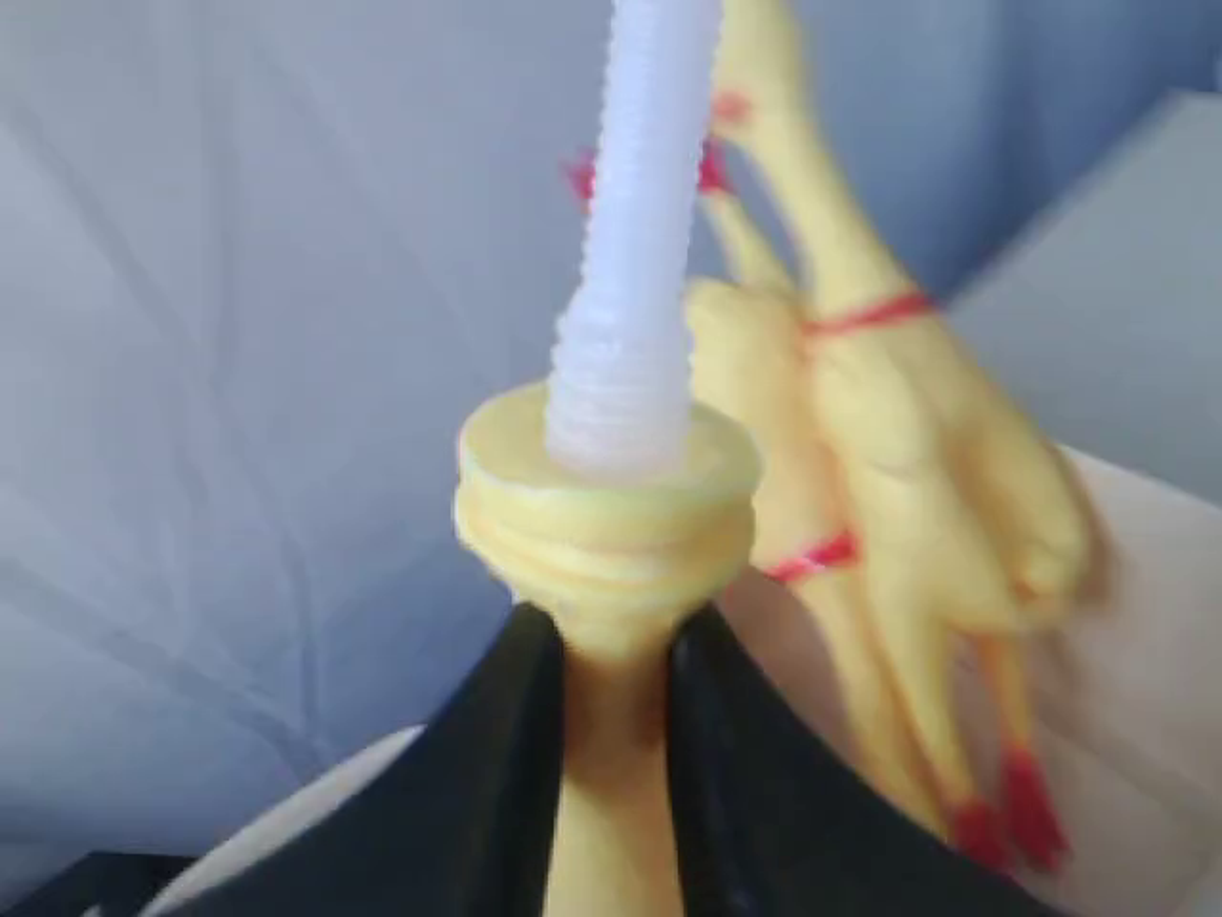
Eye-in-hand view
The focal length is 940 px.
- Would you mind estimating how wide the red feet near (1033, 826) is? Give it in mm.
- 19 mm
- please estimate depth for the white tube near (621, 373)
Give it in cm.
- 10.3 cm
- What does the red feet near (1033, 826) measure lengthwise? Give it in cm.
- 4.8 cm
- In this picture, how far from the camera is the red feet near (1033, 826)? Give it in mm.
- 380 mm
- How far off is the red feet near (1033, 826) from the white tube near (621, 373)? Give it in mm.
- 366 mm
